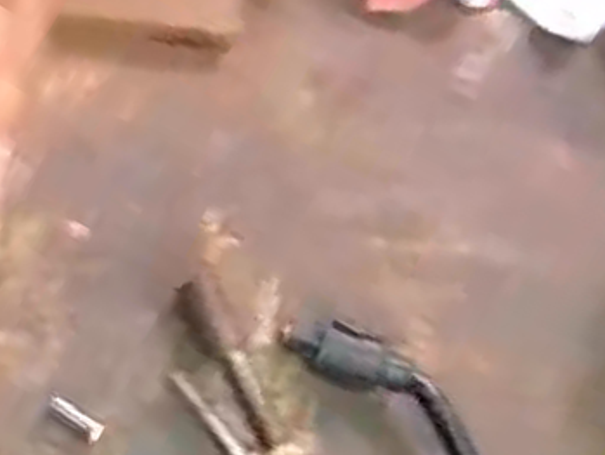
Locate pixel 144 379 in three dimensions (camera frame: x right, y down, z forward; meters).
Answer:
(-0.070, 0.067, 0.529)

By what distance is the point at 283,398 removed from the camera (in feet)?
1.783

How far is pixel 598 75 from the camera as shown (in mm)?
644

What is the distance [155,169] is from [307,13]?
122mm

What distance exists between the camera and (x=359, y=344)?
539 mm

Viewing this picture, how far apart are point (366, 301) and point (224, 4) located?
0.158 meters

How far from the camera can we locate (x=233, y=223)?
1.864 ft

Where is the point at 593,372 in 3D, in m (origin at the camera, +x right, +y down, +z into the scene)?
(0.123, 0.062, 0.566)

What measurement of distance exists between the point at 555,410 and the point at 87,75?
26.0cm

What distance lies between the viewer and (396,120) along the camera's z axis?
607mm

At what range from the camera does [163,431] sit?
1.714ft

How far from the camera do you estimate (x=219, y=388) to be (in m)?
0.538

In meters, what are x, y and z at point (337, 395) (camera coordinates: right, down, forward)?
(0.013, 0.073, 0.543)

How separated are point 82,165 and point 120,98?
4.1 cm

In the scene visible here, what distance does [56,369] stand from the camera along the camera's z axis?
52.2 cm

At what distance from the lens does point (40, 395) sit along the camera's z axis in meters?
0.517

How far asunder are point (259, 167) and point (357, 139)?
0.053 m
